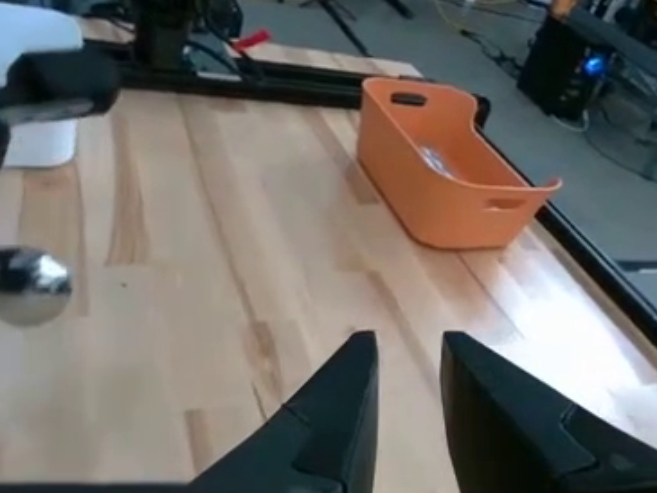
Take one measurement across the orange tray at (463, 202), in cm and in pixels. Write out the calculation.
Actual size ≈ 20.2 cm
Opposite edges: (364, 92), (515, 236)
Apparent size = √((515 - 364)² + (236 - 92)²) = 209 px
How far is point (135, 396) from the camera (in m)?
0.332
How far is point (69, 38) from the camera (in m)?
0.502
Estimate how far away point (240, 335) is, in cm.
39.0
